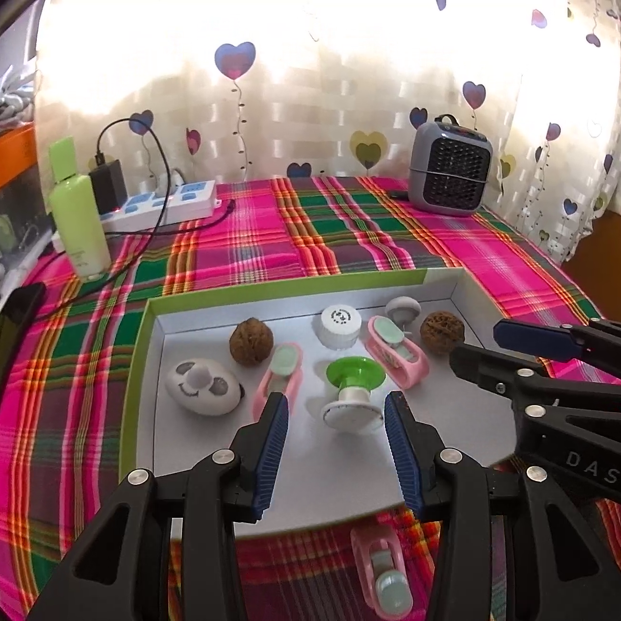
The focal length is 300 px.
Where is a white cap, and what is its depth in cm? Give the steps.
Position in the image: (339, 324)
Endpoints: (332, 349), (344, 305)
Size in the image = sqrt((344 - 332)^2 + (349 - 305)^2) = 46 px
Physical size ≈ 3.0 cm
Distance from the camera = focal length * physical size / size in the image = 300 * 3.0 / 46 = 19.6 cm
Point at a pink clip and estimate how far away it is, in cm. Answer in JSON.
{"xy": [406, 374], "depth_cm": 16.9}
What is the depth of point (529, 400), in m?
0.089
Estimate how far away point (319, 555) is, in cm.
10.9
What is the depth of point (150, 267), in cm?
24.6
